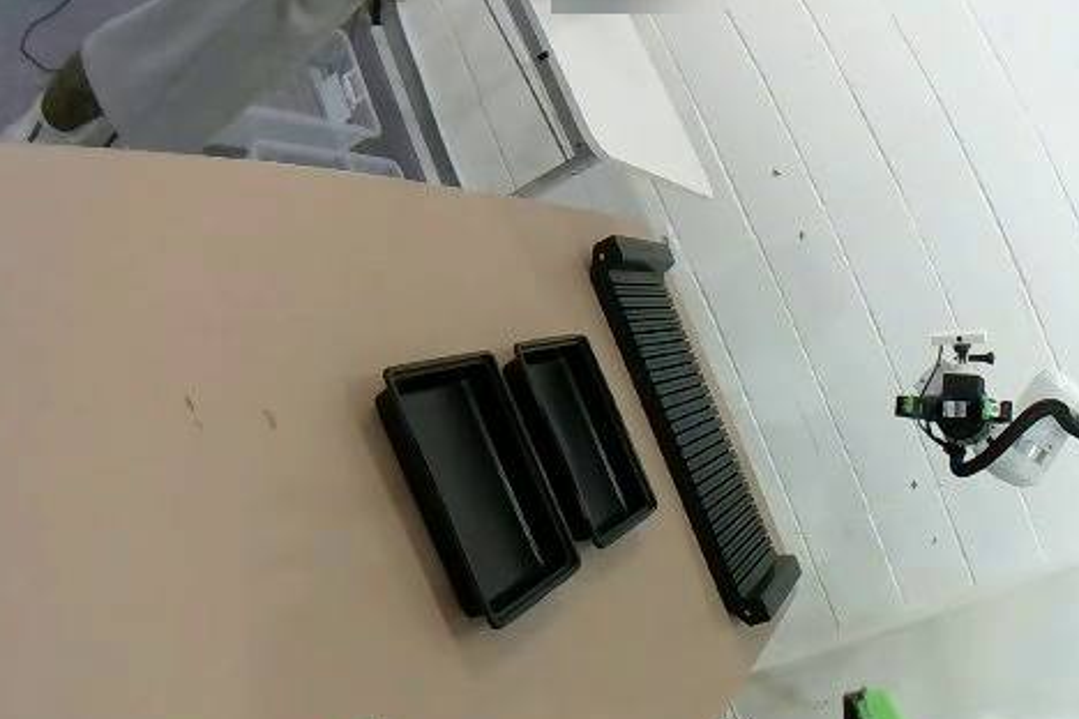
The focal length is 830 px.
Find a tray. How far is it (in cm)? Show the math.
Location: (448, 415)
Edge pixels: (427, 363), (529, 607)
Size in pixels = √((529 - 427)² + (607 - 363)²) = 264 px
Actual size ≈ 19.0 cm
Distance = focal length · actual size / size in pixels = 830 · 19.0 / 264 = 59.7 cm
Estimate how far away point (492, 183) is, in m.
2.43
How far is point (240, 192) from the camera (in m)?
0.50
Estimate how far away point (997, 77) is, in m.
1.81
